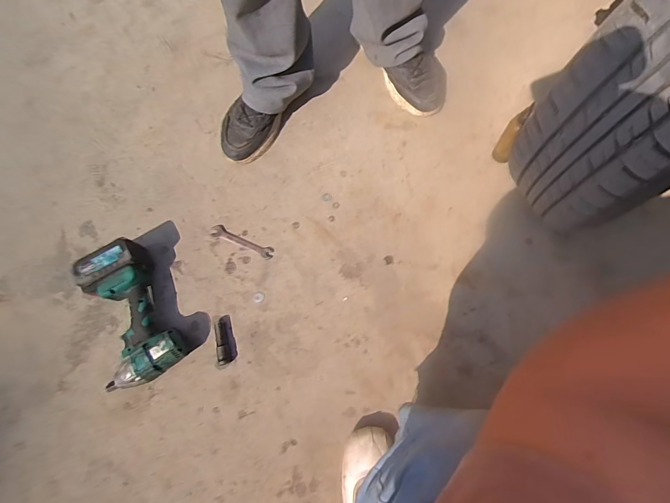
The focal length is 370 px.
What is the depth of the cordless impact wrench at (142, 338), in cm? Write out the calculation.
Opposite edges: (98, 249), (150, 381)
Actual size across the view ≈ 24.8 cm
Apparent size = √((150 − 98)² + (381 − 249)²) = 142 px
Distance from the camera = focal length × actual size ÷ apparent size = 370 × 24.8 ÷ 142 = 64.6 cm
